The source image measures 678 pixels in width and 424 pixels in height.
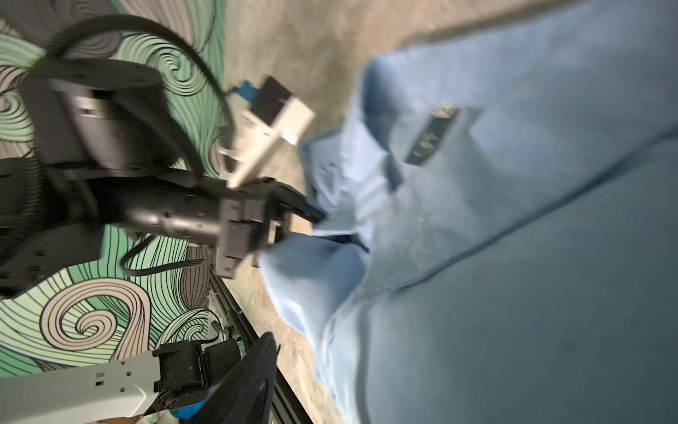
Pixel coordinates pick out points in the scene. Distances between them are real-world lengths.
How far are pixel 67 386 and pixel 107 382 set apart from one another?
0.036 meters

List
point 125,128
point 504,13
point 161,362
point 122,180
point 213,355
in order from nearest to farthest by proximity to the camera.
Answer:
1. point 504,13
2. point 125,128
3. point 122,180
4. point 161,362
5. point 213,355

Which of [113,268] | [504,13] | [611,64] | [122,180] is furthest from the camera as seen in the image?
[113,268]

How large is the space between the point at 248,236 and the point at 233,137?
82 mm

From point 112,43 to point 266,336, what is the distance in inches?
27.77

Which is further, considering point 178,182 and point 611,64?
point 178,182

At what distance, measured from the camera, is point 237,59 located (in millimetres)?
496

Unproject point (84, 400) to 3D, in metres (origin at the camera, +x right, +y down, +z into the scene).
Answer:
(-0.321, 0.218, 0.289)

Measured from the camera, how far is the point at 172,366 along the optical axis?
371 millimetres

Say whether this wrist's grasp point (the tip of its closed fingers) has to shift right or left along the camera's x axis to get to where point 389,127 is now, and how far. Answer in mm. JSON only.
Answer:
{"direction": "right", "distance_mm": 31}

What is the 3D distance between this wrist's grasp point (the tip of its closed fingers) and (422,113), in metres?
0.134

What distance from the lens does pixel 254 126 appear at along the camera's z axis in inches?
7.46

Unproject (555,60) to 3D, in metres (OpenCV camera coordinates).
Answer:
(0.084, -0.057, 0.097)

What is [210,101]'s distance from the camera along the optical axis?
0.620 m

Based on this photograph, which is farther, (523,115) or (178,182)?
(178,182)

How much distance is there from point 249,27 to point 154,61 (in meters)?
0.272

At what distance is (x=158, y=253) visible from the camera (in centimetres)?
61.2

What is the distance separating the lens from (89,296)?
0.547m

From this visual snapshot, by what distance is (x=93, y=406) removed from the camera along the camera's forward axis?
11.58 inches

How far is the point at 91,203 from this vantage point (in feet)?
0.570

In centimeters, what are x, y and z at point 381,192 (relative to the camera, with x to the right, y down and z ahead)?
(2.3, -1.0, 16.2)

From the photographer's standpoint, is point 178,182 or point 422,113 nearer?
point 422,113

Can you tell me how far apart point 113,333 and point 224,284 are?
30.1cm

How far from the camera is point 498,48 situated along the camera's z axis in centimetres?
11.8

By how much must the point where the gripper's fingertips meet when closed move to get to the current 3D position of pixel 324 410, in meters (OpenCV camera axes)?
(-0.027, 0.173, 0.188)

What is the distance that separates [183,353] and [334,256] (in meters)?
0.384

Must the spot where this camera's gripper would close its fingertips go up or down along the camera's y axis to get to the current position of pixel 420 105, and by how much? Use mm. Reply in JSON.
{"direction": "up", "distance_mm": 113}
